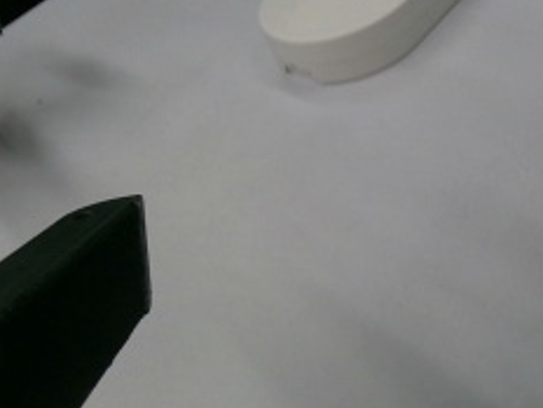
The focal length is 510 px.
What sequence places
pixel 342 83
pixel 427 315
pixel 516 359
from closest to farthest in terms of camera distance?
pixel 516 359
pixel 427 315
pixel 342 83

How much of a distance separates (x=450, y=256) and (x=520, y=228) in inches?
1.11

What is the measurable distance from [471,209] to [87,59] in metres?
0.339

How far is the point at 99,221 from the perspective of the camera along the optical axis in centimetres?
8.5

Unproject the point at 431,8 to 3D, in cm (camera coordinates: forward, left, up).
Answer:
(26.2, -8.7, 10.6)

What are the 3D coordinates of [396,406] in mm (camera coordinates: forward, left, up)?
(166, -41, -66)

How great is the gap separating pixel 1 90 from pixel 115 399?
0.330 metres

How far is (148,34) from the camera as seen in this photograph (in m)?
0.409

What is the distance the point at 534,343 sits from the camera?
15.7 cm

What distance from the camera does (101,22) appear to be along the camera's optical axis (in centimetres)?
46.0

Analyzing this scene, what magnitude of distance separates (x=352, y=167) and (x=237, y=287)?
75 mm

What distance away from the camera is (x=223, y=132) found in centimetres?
29.2

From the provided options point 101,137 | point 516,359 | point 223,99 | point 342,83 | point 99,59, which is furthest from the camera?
point 99,59

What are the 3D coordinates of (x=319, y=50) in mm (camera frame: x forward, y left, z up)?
(259, -25, 80)

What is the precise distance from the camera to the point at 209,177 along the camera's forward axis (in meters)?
0.274

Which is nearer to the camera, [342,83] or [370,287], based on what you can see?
[370,287]

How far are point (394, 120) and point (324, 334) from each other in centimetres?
11.0

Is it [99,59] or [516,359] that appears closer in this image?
[516,359]

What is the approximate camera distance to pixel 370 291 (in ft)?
0.636

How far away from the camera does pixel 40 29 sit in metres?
0.503

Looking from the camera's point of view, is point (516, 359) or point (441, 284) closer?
point (516, 359)

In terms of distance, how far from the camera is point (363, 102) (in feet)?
0.849

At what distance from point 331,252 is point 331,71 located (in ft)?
0.352
